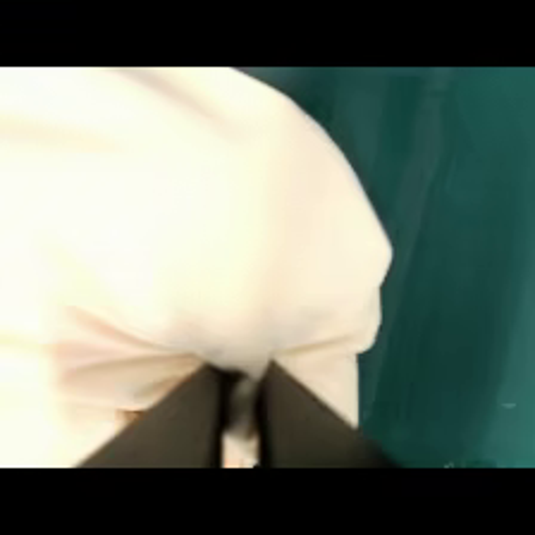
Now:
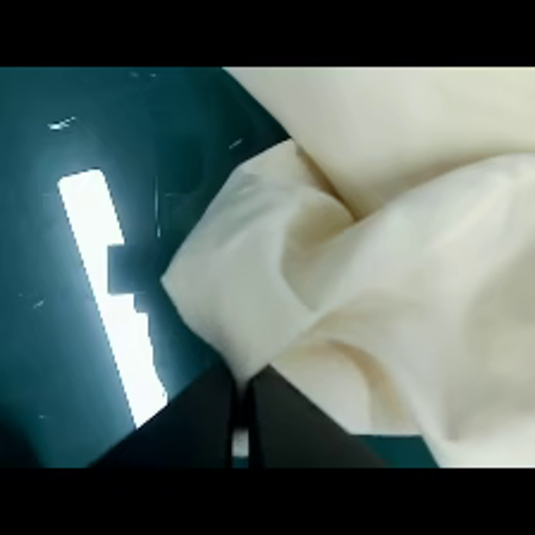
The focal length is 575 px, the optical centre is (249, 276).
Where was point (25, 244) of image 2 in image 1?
[526, 344]
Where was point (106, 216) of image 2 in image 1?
out of view
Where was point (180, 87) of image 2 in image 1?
out of view
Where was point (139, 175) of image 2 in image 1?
out of view
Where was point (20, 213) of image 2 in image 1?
out of view
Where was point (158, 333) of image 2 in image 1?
out of view
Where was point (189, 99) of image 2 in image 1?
out of view
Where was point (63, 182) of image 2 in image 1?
out of view
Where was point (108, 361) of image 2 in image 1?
out of view
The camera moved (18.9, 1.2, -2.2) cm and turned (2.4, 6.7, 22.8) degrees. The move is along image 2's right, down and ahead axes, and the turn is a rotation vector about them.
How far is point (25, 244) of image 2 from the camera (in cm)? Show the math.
In image 1: (526, 344)
Lens distortion: small
Corrected for the turn = (526, 344) rotated by (-2.4, -6.7, -22.8) degrees = (458, 269)
Parallax in x = 458 - 25 = 433 px
Pixels from centre = 458 - 249 = 209 px
Depth = (focal length · move right - pixels from centre · move ahead) / parallax = (575 · 18.9 - 209 · (-2.2)) / 433 = (10867.5 - (-459.8)) / 433 = 11327.3 / 433 = 26.2 cm
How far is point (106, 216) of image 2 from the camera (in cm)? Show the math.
In image 1: out of view, so can't triangulate
Estimated depth ≈ 26.2 cm
